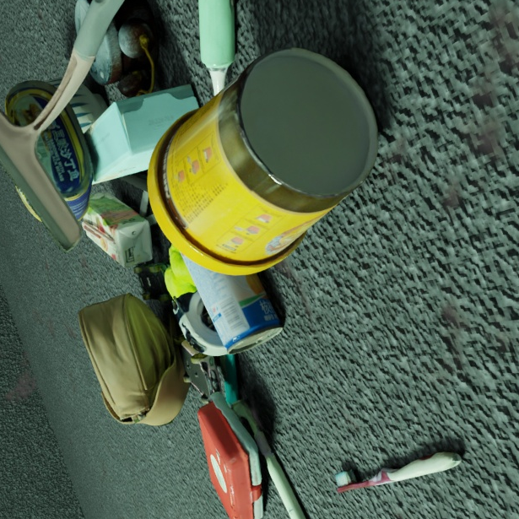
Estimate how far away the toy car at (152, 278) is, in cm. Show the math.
Edge pixels: (152, 261), (152, 299)
Physical size: about 4.4 cm
Size in the image = 299 - 261 = 38 px
Focal length: about 770 px
Depth = focal length * physical size / size in the image = 770 * 4.4 / 38 = 89.2 cm
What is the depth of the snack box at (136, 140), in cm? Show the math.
Edge pixels: (86, 134), (198, 106)
Physical size: about 11.1 cm
Size in the image = sqrt((198 - 86)^2 + (134 - 106)^2) = 115 px
Depth = focal length * physical size / size in the image = 770 * 11.1 / 115 = 74.3 cm
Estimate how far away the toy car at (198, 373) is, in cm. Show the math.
Edge pixels: (180, 340), (210, 399)
Physical size: about 7.2 cm
Size in the image = sqrt((210 - 180)^2 + (399 - 340)^2) = 66 px
Depth = focal length * physical size / size in the image = 770 * 7.2 / 66 = 84.0 cm
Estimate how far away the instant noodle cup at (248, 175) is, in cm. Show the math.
Edge pixels: (172, 245), (348, 73)
Physical size: about 15.4 cm
Size in the image = sqrt((348 - 172)^2 + (245 - 73)^2) = 246 px
Depth = focal length * physical size / size in the image = 770 * 15.4 / 246 = 48.2 cm
